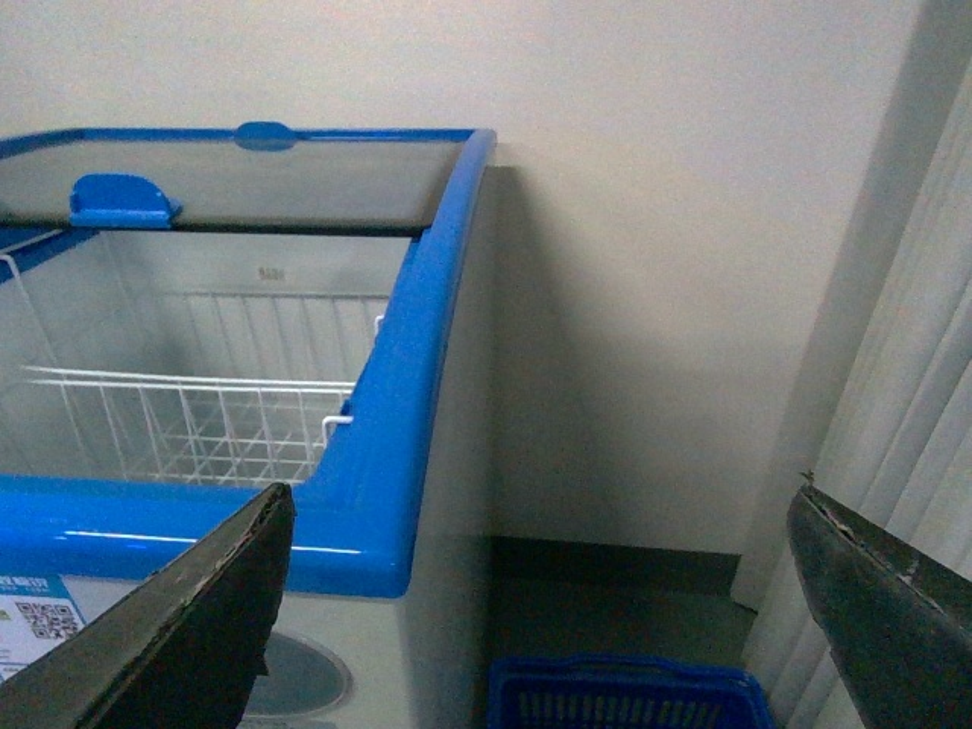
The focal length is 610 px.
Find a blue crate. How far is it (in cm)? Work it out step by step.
Pixel: (582, 691)
Opposite edges: (489, 691), (761, 691)
Apparent span = 761 - 489 = 272 px
True span ~ 35.0 cm
Distance = focal length * true span / apparent span = 610 * 35.0 / 272 = 78.5 cm
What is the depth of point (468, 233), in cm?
45.1
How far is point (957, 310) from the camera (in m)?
0.502
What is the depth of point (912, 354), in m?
0.544
